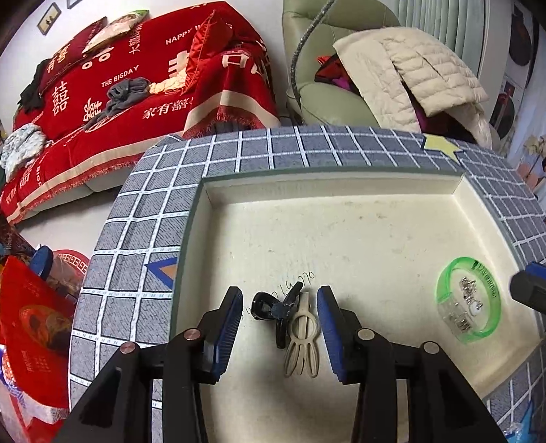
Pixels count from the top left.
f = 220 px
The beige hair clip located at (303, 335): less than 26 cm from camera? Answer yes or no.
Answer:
Yes
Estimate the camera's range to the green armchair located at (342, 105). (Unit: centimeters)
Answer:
52.0
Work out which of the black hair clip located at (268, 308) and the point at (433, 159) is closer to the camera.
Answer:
black hair clip located at (268, 308)
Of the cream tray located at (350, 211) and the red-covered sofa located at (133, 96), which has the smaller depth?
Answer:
cream tray
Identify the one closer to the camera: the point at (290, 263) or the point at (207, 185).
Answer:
point at (290, 263)
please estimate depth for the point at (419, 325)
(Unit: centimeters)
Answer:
12.2
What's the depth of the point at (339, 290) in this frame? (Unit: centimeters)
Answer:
14.7
